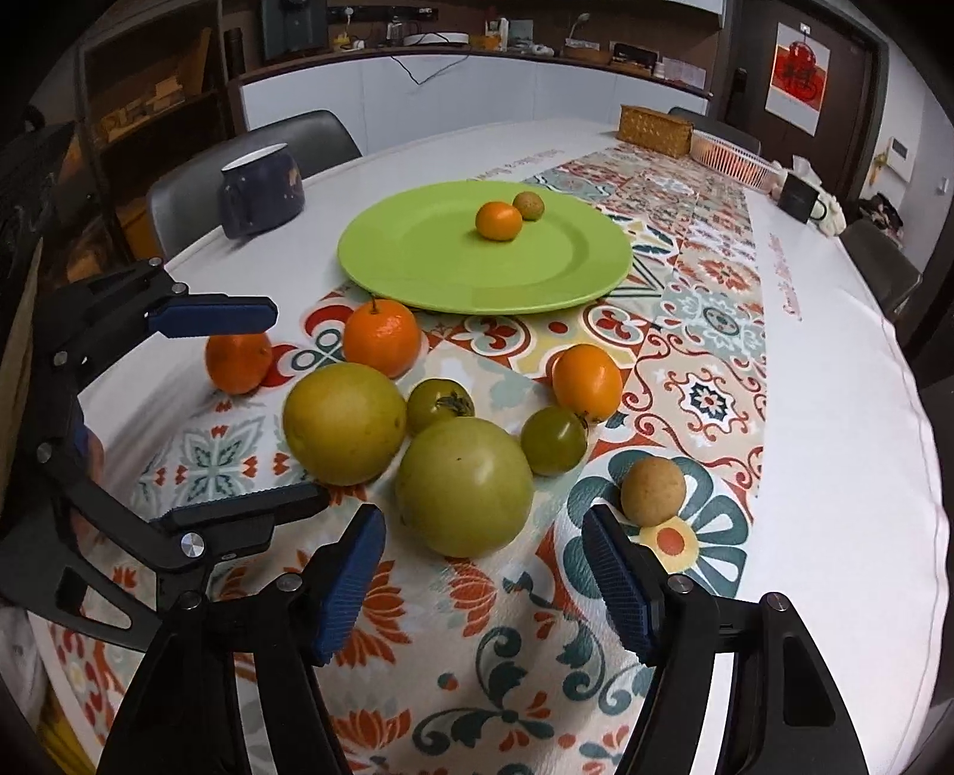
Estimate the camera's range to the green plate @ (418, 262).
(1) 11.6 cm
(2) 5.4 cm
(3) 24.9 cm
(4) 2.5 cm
(3) 24.9 cm
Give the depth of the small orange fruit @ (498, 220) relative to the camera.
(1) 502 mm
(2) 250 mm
(2) 250 mm
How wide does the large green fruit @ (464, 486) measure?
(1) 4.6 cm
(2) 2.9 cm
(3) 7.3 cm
(1) 4.6 cm
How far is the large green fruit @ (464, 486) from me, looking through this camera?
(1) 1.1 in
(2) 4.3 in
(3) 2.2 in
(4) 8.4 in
(2) 4.3 in
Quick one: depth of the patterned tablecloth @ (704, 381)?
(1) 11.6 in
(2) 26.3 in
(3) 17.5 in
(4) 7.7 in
(4) 7.7 in
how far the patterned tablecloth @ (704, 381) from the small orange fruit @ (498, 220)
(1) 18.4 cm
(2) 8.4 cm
(1) 18.4 cm
